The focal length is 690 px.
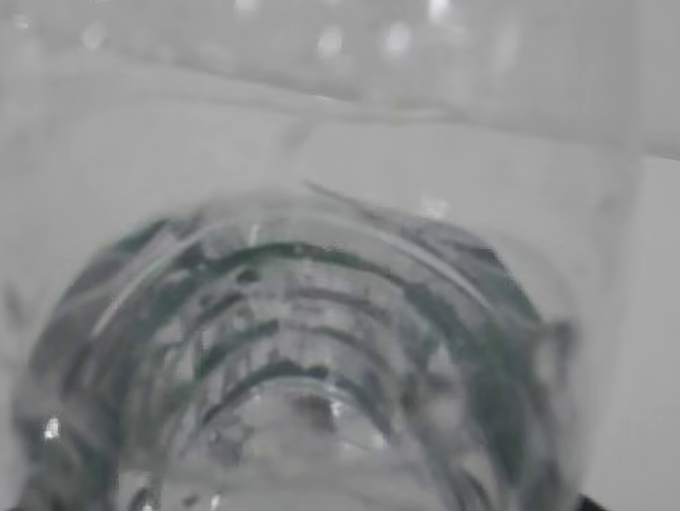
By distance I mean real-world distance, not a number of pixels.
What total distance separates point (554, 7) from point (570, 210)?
0.110 m

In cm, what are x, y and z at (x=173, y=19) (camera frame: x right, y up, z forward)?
(-9.4, 13.3, 38.8)

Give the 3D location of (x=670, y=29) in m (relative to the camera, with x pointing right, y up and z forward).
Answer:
(0.192, 0.132, 0.419)

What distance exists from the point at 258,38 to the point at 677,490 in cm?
29.7

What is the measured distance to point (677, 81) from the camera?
43.6 centimetres

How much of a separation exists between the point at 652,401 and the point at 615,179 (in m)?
0.170

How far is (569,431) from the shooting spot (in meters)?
0.264

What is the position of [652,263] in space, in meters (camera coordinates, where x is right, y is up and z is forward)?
(0.154, -0.004, 0.355)

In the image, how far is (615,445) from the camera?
0.262m

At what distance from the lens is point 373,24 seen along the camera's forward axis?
39.1cm

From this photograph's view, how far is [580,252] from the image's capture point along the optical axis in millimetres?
355

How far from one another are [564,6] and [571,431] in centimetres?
23.7

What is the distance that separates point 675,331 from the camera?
0.316 m

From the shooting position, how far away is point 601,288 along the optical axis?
335mm

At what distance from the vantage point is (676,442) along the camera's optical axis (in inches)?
10.45

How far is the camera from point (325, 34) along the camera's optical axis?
392 mm
